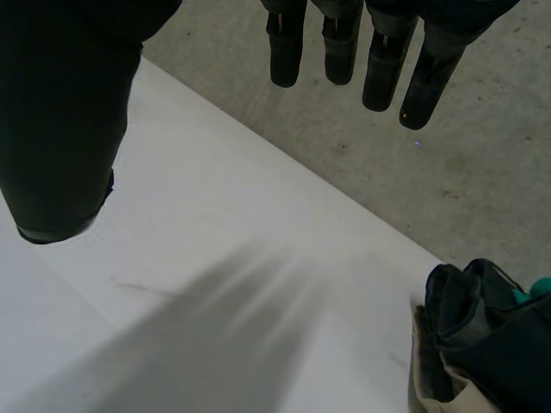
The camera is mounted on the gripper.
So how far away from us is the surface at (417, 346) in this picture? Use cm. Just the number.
31.1
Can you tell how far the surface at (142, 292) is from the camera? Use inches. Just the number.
8.5
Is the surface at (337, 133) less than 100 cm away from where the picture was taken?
Yes
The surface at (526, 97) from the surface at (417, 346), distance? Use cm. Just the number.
45.6
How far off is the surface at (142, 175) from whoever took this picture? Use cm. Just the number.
33.3
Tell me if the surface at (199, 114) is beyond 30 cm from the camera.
Yes
